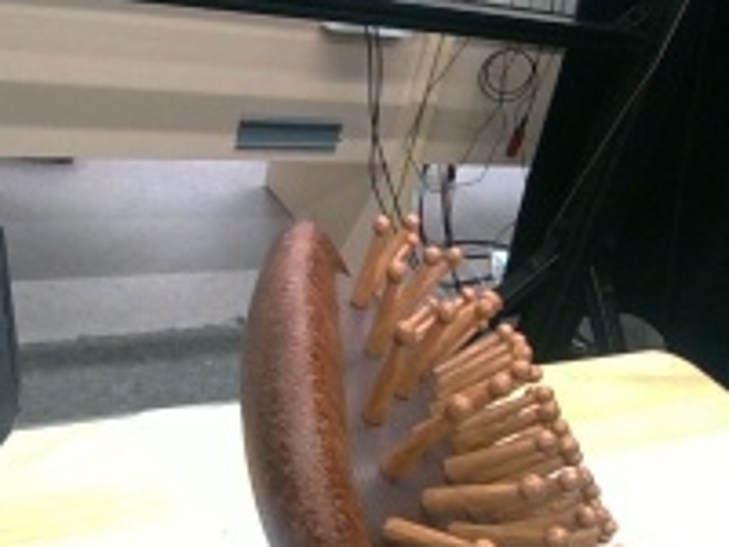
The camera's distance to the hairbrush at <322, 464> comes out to 93 millimetres.
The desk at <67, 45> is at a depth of 1193 millimetres.
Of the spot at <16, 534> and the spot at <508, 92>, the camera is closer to the spot at <16, 534>.
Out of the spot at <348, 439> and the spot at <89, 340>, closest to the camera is the spot at <348, 439>.
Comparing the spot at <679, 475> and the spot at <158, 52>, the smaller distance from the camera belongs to the spot at <679, 475>.
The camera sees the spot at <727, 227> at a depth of 1435 millimetres.
